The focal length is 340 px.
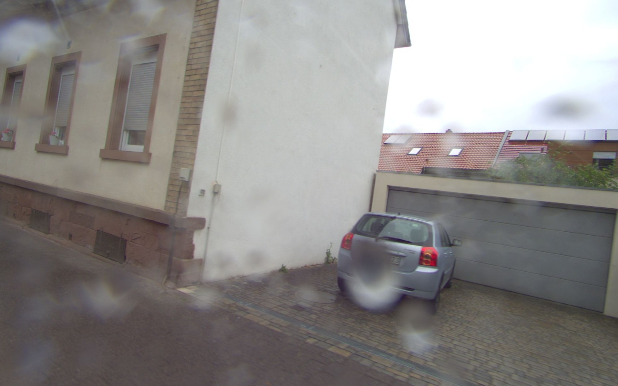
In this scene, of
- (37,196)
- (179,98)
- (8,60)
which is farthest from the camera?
(8,60)

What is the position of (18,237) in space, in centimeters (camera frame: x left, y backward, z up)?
(580, -686, -85)

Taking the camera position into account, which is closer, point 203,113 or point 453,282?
point 203,113

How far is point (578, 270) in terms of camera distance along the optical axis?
7554mm

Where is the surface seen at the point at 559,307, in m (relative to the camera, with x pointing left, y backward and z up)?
(-5.64, -7.51, -2.47)

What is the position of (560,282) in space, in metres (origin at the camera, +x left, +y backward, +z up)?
(-5.79, -7.70, -1.98)

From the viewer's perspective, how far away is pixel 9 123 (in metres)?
9.28

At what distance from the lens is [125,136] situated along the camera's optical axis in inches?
249

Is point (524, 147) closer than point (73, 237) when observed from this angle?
No

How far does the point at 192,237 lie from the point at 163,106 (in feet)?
6.87

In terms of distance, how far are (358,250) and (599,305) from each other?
20.0 ft

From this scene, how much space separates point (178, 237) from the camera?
4833mm

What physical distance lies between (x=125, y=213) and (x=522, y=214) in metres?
8.63

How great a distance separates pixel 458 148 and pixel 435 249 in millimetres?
28607

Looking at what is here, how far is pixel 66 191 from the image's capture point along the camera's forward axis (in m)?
6.72

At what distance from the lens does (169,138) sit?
17.1 feet

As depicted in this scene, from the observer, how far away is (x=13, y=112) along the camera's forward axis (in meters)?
9.19

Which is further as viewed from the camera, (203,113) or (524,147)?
(524,147)

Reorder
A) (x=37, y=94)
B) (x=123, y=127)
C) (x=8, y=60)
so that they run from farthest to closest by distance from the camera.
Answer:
(x=8, y=60) → (x=37, y=94) → (x=123, y=127)

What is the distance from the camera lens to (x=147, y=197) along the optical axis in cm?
543

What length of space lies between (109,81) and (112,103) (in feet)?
1.71

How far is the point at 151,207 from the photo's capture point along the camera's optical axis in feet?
17.4

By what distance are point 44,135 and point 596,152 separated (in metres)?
29.6
